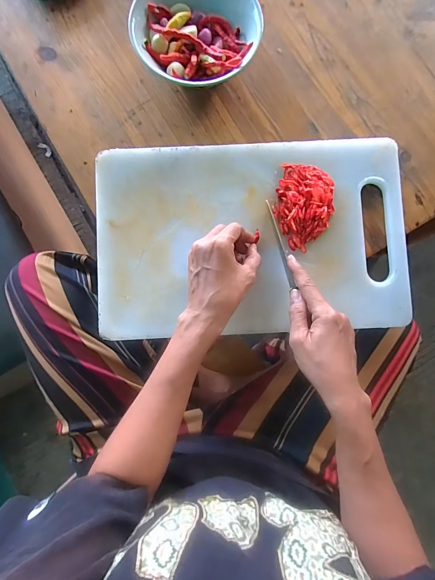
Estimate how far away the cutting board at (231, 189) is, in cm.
39.1
